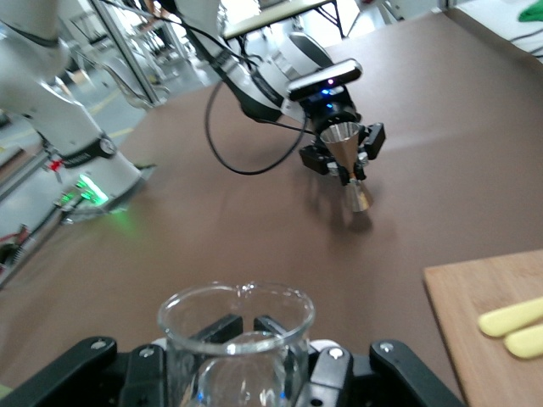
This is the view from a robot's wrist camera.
How far is the point at (229,357) from where the picture was taken?
96 mm.

the point at (107,225) vs the point at (112,297), which is further away
The point at (107,225).

What's the range from the camera to the point at (383,220)?
486 mm.

Checking: how far is the point at (26,345) from my camera right now?
540 mm.

